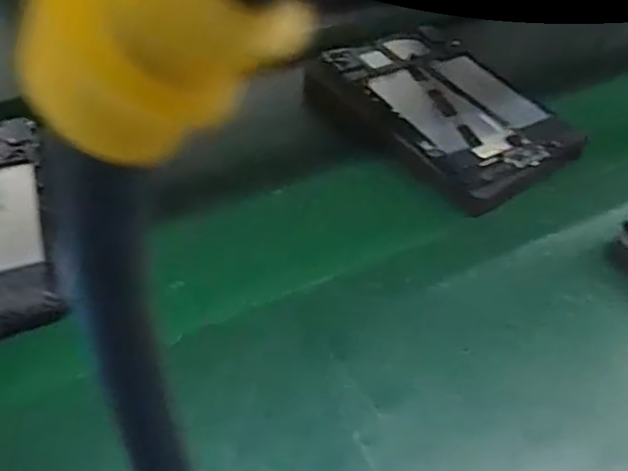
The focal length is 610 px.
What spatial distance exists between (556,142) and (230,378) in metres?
0.348

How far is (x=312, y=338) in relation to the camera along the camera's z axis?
0.412 meters

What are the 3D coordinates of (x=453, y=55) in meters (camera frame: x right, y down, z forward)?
(0.146, -0.189, 0.640)

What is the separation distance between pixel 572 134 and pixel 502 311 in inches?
8.18

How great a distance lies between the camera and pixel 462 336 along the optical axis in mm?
423

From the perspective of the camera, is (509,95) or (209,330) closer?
(209,330)

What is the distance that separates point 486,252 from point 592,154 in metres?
0.201

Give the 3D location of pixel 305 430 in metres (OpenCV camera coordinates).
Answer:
(-0.005, 0.117, 0.366)

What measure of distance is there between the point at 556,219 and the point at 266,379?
0.274 m

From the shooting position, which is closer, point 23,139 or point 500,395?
point 500,395

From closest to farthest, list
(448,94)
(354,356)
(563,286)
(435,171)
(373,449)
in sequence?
(373,449) < (354,356) < (563,286) < (435,171) < (448,94)

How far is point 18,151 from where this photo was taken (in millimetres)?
515

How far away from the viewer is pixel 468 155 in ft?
1.721

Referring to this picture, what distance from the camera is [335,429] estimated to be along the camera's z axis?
36.7 centimetres

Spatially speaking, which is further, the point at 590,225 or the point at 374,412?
the point at 590,225

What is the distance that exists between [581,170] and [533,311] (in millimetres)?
190

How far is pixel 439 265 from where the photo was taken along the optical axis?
0.461 m

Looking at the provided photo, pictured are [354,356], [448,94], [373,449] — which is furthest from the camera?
[448,94]

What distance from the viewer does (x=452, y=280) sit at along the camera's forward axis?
0.452 metres

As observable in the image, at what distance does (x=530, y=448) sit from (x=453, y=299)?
11.3 centimetres

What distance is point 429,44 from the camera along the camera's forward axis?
649 millimetres

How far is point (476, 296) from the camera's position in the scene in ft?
1.453

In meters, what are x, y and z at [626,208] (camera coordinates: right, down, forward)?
(0.262, -0.023, 0.512)
